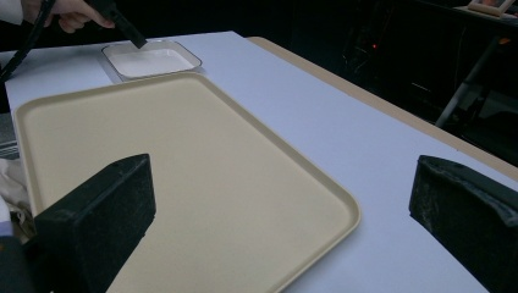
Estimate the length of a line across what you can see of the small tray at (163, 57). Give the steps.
True span: about 14.8 cm
Edge pixels: (112, 63), (190, 53)
Span in the image = sqrt((190 - 112)^2 + (63 - 53)^2) = 79 px
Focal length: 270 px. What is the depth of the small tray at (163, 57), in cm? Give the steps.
Distance = focal length * true span / span in the image = 270 * 14.8 / 79 = 50.6 cm
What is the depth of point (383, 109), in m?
0.507
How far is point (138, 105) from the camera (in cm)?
39.0
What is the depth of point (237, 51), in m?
0.617
